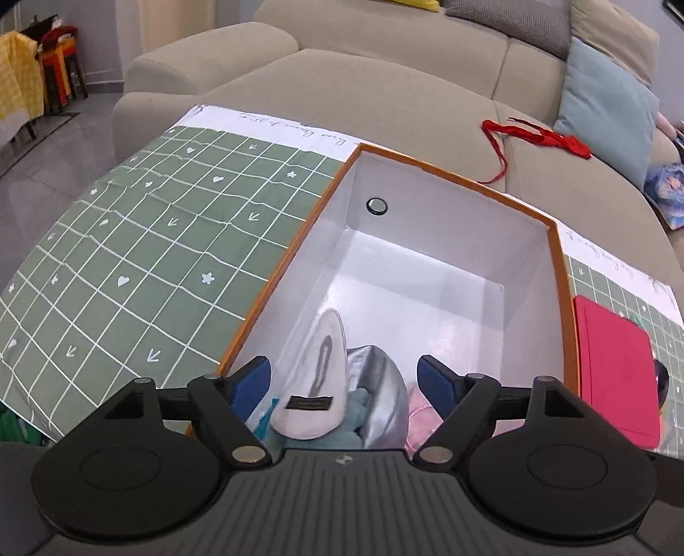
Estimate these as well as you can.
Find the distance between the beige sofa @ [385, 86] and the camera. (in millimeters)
Close to 700 mm.
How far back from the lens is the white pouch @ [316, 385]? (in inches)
About 8.8 in from the camera.
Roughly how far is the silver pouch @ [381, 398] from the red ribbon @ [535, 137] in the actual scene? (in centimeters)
Roughly 74.8 cm.
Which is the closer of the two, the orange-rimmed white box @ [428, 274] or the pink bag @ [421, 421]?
Looks like the pink bag.
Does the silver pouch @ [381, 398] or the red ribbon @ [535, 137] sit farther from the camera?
The red ribbon is more distant.
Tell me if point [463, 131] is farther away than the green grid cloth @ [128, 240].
yep
